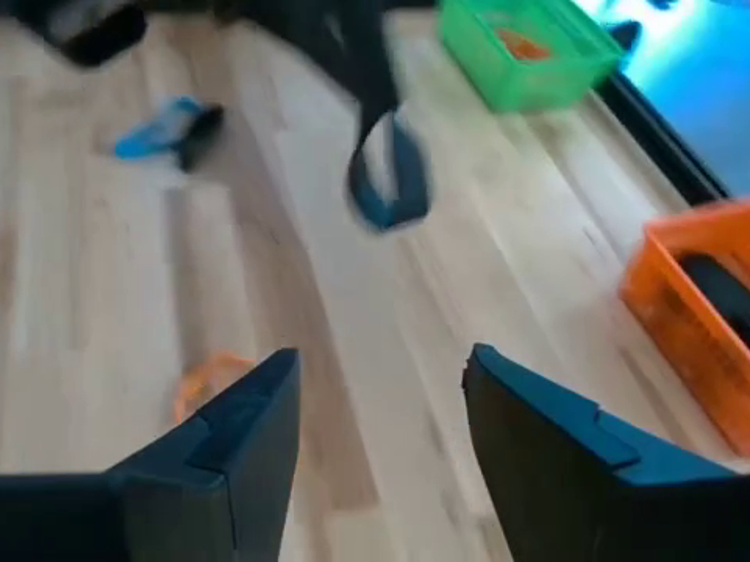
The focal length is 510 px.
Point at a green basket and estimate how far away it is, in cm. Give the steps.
Location: (521, 85)
Endpoints: (453, 56), (621, 56)
Span in the image = 621 - 453 = 168 px
Actual span ~ 14.0 cm
Depth = focal length * actual span / span in the image = 510 * 14.0 / 168 = 42.5 cm
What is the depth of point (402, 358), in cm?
30.0
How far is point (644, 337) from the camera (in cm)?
33.1
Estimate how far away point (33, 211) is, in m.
0.32
